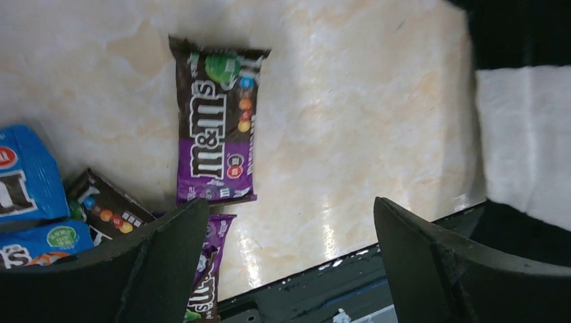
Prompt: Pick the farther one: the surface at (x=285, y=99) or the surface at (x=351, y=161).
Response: the surface at (x=351, y=161)

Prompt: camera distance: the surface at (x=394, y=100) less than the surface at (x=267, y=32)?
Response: no

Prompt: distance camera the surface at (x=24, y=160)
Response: around 17.3 cm

